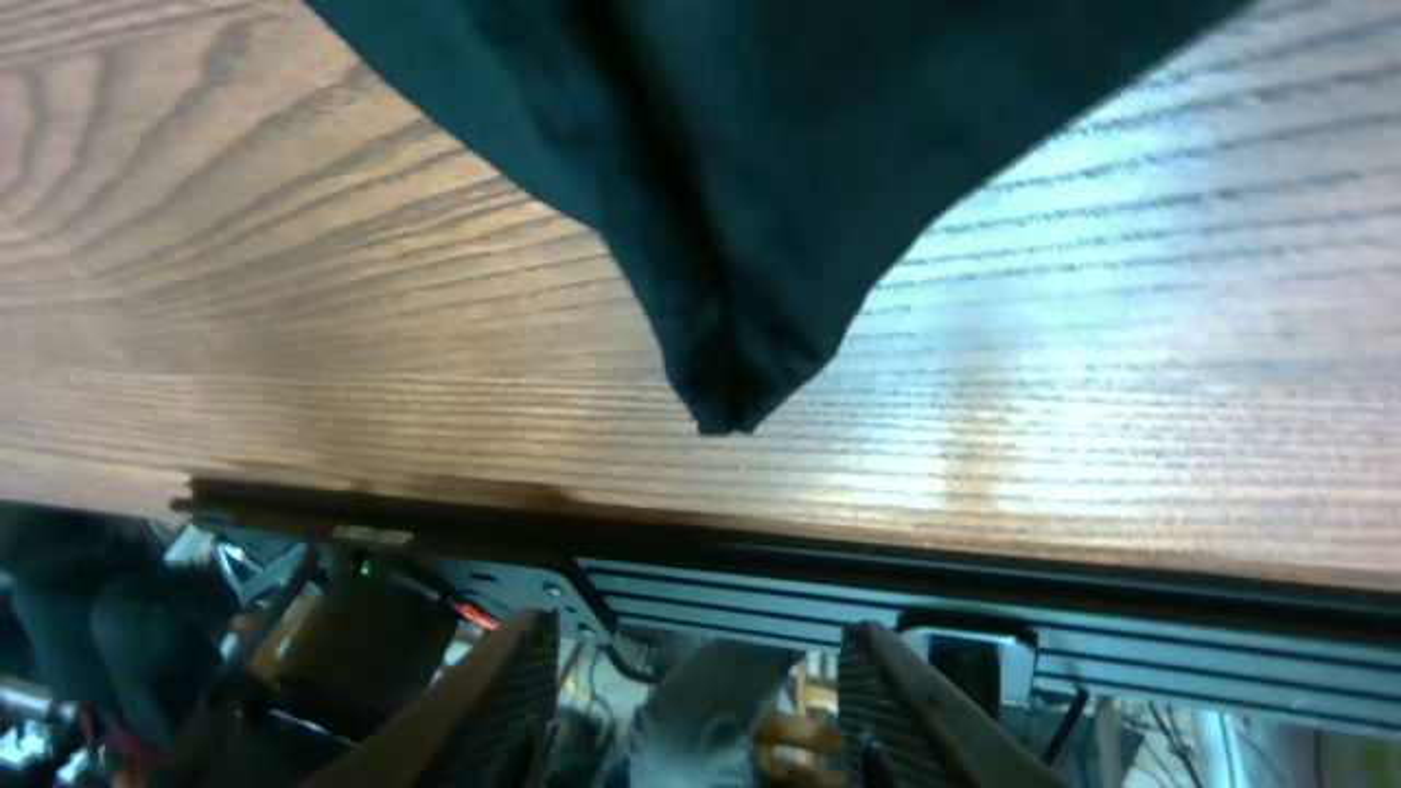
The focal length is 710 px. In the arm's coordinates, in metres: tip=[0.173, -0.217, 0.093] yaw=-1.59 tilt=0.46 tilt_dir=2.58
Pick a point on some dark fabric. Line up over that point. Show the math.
Dark fabric: at (756, 132)
Where the gripper would land: (814, 225)
Offset right in the image: about -0.014 m
Offset up in the image: about 0.020 m
Image right, in the arm's axes = (cos(yaw), sin(yaw)) = (cos(-1.59), sin(-1.59)) = (-0.019, -1.000)
Image up, in the arm's axes = (-sin(yaw), cos(yaw)) = (1.000, -0.019)
Move = offset right * image right + offset up * image up = -0.014 * (-0.019, -1.000) + 0.020 * (1.000, -0.019) = (0.020, 0.014) m
New position = tip + move = (0.173, -0.217) + (0.020, 0.014) = (0.193, -0.203) m
Length of the move = sqrt(0.020^2 + 0.014^2) = 0.024 m
Already lined up (within 0.02 m)? 0.024 >= 0.02, so no
